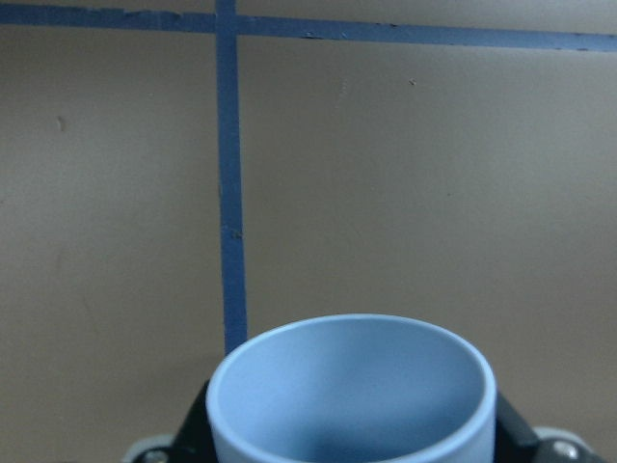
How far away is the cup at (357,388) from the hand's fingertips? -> 0.5 cm away.
